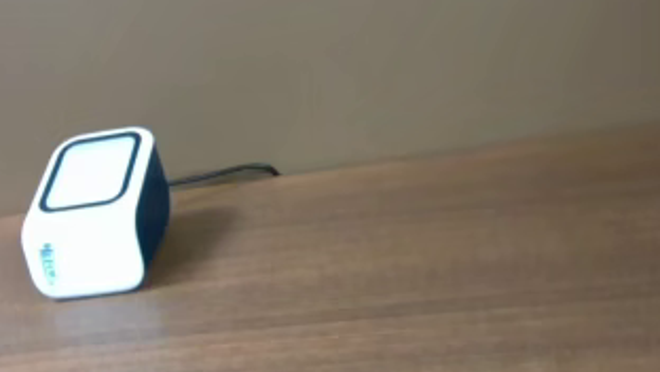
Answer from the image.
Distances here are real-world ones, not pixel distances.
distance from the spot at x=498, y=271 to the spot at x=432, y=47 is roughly 22.2 centimetres
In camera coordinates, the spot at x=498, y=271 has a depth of 44.0 centimetres.
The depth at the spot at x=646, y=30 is 56.2 centimetres.
